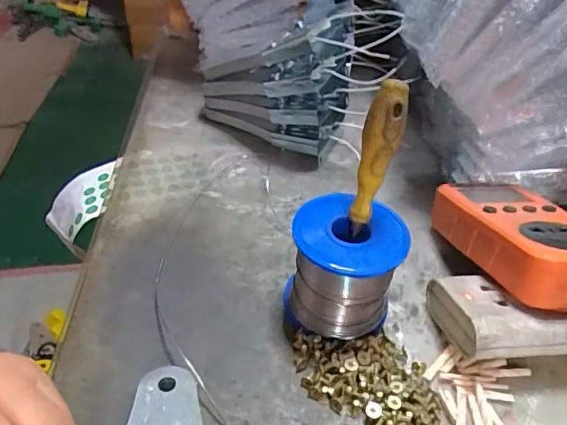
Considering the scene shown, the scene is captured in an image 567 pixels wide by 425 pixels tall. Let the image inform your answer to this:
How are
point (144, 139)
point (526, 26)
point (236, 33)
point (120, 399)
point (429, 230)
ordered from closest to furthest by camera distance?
1. point (120, 399)
2. point (526, 26)
3. point (429, 230)
4. point (144, 139)
5. point (236, 33)

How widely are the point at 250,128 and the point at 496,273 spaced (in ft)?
0.802

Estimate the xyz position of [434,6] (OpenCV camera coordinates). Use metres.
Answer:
(0.114, -0.155, 0.377)

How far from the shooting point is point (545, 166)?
15.08 inches

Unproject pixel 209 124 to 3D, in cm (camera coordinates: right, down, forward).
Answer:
(-7.0, -8.4, 47.2)

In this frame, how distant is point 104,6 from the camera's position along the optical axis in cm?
234.8

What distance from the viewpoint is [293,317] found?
0.996ft

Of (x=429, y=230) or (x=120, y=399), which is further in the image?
(x=429, y=230)

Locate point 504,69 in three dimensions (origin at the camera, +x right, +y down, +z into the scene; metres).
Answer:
(0.147, -0.095, 0.335)

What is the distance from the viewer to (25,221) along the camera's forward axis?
1.479m

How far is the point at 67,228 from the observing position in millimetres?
394

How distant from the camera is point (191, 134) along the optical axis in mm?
452

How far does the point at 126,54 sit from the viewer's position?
7.449 ft

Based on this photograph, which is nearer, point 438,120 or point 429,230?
point 429,230

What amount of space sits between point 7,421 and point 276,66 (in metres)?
0.320

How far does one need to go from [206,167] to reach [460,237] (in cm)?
20.8

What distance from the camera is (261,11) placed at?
0.497 m

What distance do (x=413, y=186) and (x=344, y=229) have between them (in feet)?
0.489

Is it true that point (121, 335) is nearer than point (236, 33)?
Yes

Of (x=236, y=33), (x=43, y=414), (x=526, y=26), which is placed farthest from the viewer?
(x=236, y=33)

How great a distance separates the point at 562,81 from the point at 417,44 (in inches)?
4.45

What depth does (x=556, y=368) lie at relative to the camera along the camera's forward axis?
0.299 metres

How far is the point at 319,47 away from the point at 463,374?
263 mm
